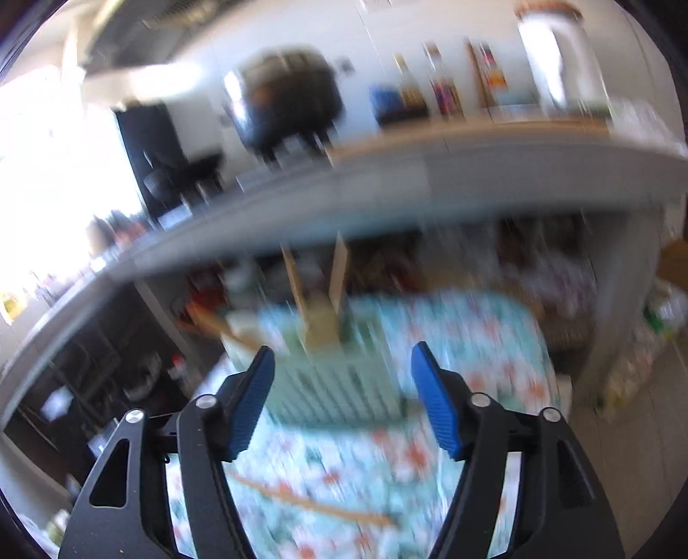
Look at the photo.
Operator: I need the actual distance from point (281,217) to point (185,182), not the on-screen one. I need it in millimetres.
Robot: Approximately 500 millimetres
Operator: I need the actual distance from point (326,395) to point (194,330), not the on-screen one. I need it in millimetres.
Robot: Approximately 807 millimetres
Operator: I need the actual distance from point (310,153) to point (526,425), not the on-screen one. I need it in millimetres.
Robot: Approximately 587 millimetres
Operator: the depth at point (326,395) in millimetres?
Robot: Approximately 280 millimetres
